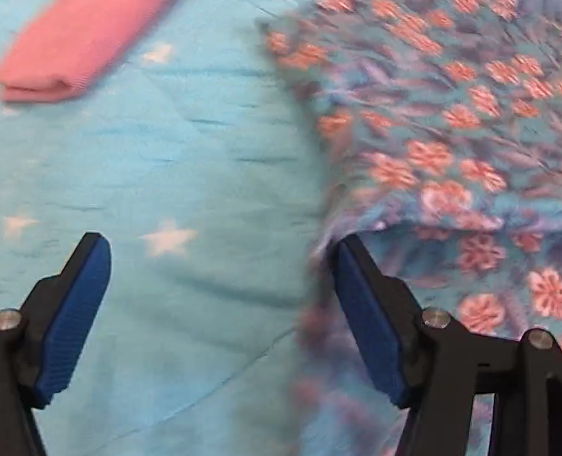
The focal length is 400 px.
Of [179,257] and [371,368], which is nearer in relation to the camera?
[371,368]

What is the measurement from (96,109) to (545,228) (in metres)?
0.25

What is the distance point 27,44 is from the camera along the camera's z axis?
0.29 metres

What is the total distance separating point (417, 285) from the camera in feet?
0.42

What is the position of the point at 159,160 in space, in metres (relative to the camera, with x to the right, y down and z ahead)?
(-0.058, -0.032, 0.180)

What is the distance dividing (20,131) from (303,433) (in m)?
0.28

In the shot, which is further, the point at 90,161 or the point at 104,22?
the point at 104,22

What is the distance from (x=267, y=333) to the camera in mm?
125

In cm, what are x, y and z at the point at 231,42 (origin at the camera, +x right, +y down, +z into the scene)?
(-2.9, -11.4, 22.3)

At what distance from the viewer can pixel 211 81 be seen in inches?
8.12

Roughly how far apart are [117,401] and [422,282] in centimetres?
11.0

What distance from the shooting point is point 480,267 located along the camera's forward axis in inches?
5.07

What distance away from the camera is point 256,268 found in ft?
0.45

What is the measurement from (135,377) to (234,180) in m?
0.09

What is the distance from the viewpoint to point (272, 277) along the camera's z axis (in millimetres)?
134

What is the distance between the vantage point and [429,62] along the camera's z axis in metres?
0.19

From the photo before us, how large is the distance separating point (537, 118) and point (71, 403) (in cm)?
23.8

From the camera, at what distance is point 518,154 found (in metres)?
0.15

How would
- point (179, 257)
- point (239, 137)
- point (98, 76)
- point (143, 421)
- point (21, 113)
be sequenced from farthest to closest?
point (21, 113) → point (98, 76) → point (239, 137) → point (179, 257) → point (143, 421)

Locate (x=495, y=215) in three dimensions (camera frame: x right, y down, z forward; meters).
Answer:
(0.076, -0.001, 0.126)

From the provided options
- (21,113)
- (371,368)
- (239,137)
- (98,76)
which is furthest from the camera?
(21,113)

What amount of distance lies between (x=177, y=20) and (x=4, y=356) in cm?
26.2

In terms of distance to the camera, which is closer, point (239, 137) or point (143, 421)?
point (143, 421)
